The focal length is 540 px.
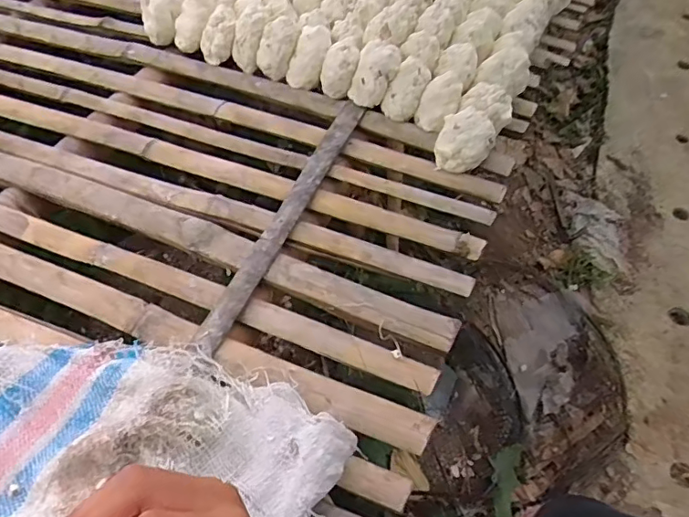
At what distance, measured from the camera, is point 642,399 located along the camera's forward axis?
136.6 centimetres

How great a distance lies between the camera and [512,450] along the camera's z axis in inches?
51.63

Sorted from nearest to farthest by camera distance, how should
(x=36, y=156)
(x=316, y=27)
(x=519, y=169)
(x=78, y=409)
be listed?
(x=78, y=409)
(x=36, y=156)
(x=316, y=27)
(x=519, y=169)

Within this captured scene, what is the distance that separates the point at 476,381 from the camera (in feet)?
4.487

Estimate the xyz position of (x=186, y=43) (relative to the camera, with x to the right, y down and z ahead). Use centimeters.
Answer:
(-27.2, -37.0, 92.7)

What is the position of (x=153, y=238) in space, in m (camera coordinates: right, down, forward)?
(-0.247, -0.025, 0.697)

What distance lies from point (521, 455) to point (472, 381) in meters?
0.206

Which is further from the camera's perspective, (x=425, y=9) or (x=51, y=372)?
(x=425, y=9)

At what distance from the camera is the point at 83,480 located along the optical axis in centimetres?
50.5

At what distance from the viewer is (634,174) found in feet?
5.921

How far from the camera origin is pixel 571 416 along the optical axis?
1.347 meters

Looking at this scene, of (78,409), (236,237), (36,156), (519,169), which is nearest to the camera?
(78,409)

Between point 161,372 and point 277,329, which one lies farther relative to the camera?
point 277,329

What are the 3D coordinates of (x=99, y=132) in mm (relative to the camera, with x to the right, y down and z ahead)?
(-373, -192, 823)

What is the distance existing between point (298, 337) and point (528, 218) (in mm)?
1280

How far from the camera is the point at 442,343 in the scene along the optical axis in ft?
2.019

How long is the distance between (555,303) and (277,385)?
3.806ft

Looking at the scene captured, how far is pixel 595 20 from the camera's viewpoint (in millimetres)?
2250

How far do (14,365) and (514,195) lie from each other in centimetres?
152.1

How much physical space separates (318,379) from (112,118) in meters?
0.563

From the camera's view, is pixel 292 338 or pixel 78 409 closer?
pixel 78 409

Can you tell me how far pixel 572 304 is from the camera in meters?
1.519

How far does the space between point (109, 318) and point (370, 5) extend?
0.645 m
